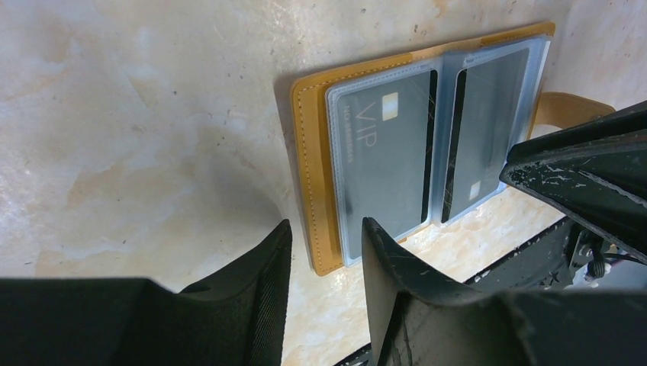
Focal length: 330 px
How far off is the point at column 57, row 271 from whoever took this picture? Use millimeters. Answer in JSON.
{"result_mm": 115}
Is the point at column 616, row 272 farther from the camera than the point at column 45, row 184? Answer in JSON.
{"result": true}
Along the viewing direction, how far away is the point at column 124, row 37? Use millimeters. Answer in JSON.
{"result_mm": 96}
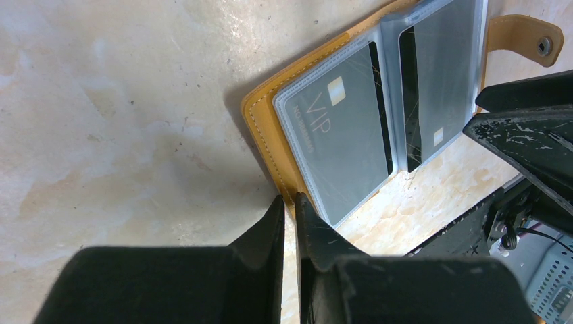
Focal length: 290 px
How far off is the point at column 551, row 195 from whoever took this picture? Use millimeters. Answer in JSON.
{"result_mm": 148}
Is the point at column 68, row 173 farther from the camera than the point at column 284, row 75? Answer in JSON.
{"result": false}
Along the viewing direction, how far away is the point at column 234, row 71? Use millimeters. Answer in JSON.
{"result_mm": 111}
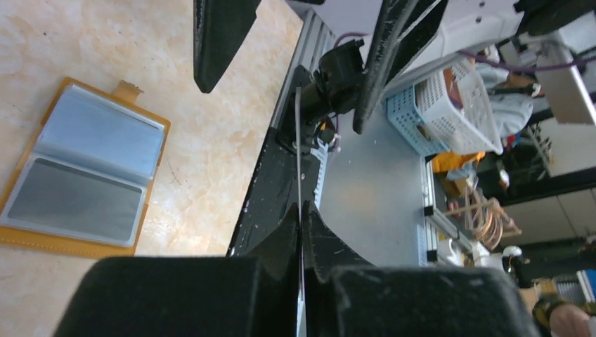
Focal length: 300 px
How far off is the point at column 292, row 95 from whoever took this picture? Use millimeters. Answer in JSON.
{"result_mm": 534}
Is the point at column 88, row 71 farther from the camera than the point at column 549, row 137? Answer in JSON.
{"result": false}
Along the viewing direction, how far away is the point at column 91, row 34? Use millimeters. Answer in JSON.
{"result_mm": 320}
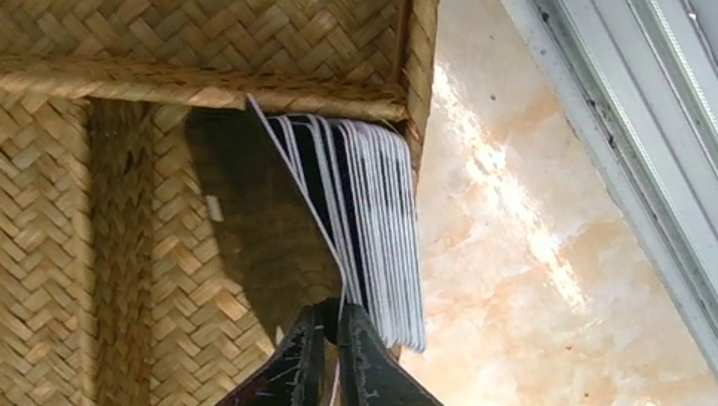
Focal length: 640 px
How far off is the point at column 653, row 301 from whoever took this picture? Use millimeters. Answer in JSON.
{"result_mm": 236}
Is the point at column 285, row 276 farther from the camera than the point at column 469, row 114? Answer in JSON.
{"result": false}
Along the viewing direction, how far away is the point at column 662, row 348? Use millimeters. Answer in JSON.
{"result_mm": 241}
